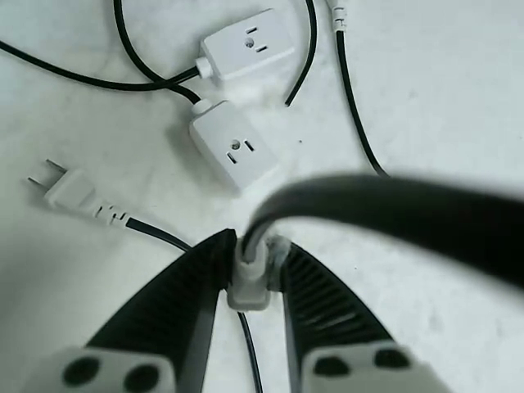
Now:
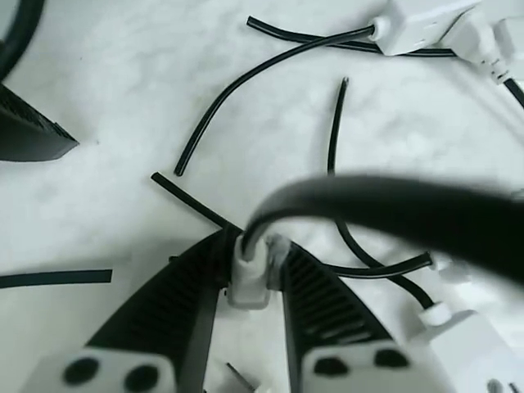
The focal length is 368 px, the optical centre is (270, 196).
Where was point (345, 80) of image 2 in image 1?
out of view
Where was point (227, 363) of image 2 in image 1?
[48, 162]
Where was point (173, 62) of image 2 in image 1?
out of view
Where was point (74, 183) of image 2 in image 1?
out of view
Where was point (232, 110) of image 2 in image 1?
out of view
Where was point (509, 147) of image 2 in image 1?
out of view
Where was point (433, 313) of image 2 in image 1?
[199, 105]
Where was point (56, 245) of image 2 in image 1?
out of view
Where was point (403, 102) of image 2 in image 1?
out of view
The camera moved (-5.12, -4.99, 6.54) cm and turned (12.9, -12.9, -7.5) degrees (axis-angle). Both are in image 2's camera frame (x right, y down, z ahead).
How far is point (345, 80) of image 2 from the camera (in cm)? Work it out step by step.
In image 1: out of view, so can't triangulate
Depth ≈ 19.2 cm
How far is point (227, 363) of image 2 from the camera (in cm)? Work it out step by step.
In image 1: (48, 162)
Lens distortion: small
Corrected for the turn = (48, 162) rotated by (-12.9, 12.9, 7.5) degrees = (150, 224)
Parallax in y = 224 − 363 = -139 px
Pixels from centre = 224 − 196 = 28 px
Depth = (focal length × move down − pixels from centre × move ahead) / parallax = (368 × (-4.99) − 28 × 6.54) / (-139) = (-1836.32 − 183.12) / (-139) = -2019.44 / (-139) = 14.5 cm
